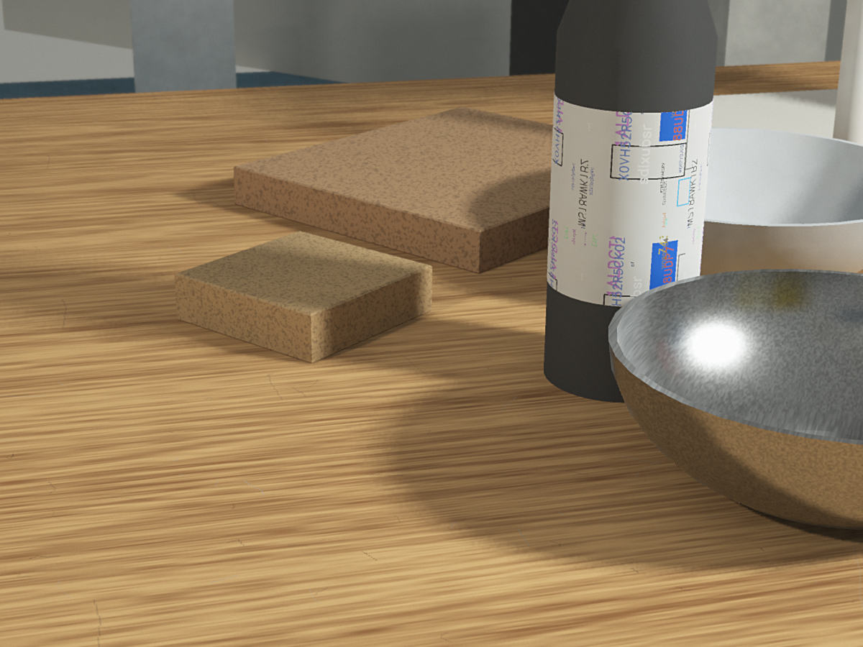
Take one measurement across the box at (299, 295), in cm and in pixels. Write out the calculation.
True size ≈ 9.6 cm
Edge pixels: (193, 267), (403, 323)
Apparent size = √((403 − 193)² + (323 − 267)²) = 217 px
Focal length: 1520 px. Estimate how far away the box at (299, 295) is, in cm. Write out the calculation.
Distance from the camera = focal length × true size ÷ apparent size = 1520 × 9.6 ÷ 217 = 67.2 cm
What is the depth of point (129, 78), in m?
4.946
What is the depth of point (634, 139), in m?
0.553
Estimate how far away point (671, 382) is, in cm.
55.9
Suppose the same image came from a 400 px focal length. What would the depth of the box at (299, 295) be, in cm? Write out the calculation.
Distance from the camera = focal length × true size ÷ apparent size = 400 × 9.6 ÷ 217 = 17.7 cm
